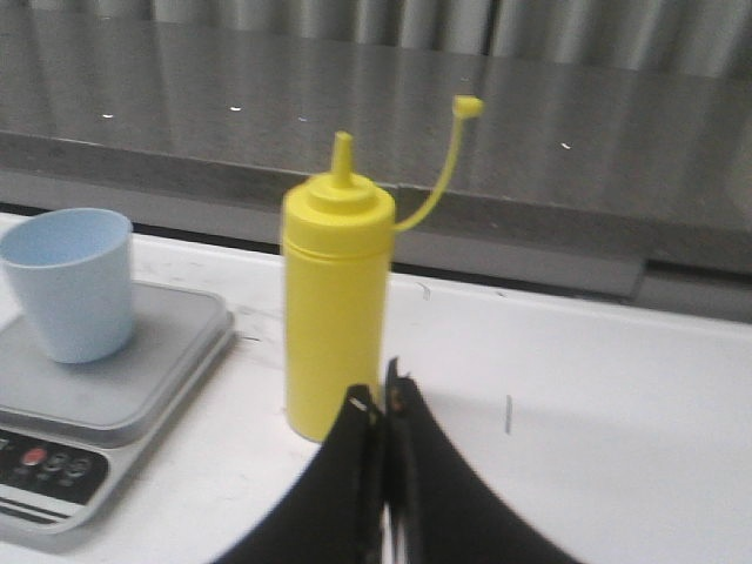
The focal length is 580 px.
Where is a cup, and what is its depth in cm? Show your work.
Pixel: (87, 326)
Edges: (65, 209), (67, 362)
Apparent span = sqrt((67 - 65)**2 + (362 - 209)**2) = 153 px
Physical span ~ 9.8 cm
Depth = focal length * physical span / apparent span = 580 * 9.8 / 153 = 37.2 cm
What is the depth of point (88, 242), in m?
0.380
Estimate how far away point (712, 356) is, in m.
0.478
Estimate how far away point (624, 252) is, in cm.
49.8
